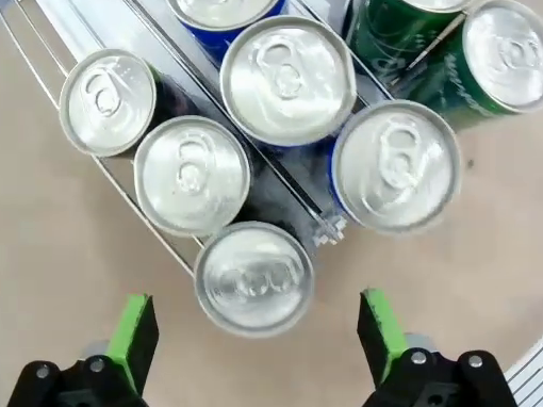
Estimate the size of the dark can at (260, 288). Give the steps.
Physical span ≈ 5.2 cm
Edges: (218, 233), (290, 327)
Span in the image = √((290 - 218)² + (327 - 233)²) = 118 px
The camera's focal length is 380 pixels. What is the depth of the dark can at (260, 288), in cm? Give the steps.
Distance from the camera = focal length × physical span / span in the image = 380 × 5.2 / 118 = 16.7 cm
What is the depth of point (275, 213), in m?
0.281
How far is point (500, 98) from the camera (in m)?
0.133
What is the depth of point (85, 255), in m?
0.301
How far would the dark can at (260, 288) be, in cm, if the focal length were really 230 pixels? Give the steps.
Distance from the camera = focal length × physical span / span in the image = 230 × 5.2 / 118 = 10.1 cm
